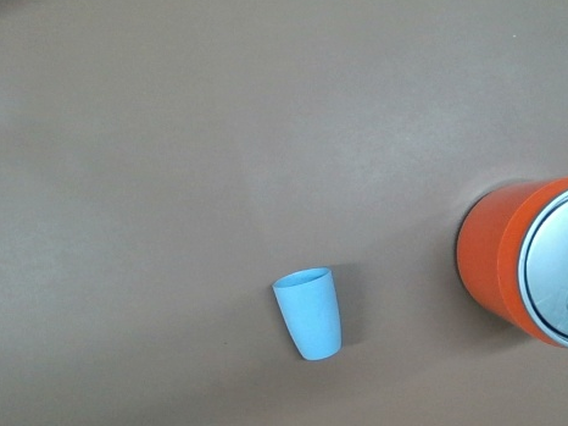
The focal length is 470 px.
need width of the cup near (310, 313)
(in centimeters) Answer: about 7.3 centimeters
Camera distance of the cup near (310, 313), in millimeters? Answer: about 595 millimeters
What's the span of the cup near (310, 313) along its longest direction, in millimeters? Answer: about 120 millimeters
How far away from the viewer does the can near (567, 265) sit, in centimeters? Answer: about 45.0 centimeters
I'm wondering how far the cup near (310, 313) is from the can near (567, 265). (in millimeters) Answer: about 302 millimeters
